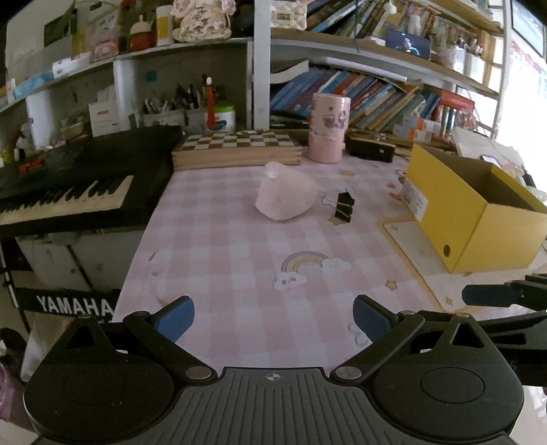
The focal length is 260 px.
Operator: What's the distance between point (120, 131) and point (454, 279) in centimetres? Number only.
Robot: 84.3
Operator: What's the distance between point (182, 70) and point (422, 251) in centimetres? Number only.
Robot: 89.0
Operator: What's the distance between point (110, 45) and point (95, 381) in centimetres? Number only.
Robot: 83.0
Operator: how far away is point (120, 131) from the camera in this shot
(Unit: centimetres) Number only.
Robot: 59.8
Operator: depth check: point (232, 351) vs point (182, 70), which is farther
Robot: point (182, 70)
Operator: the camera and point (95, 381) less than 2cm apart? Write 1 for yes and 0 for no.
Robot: 0
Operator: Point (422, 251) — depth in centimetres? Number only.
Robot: 33.3
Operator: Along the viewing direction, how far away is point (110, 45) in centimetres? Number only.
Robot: 45.9
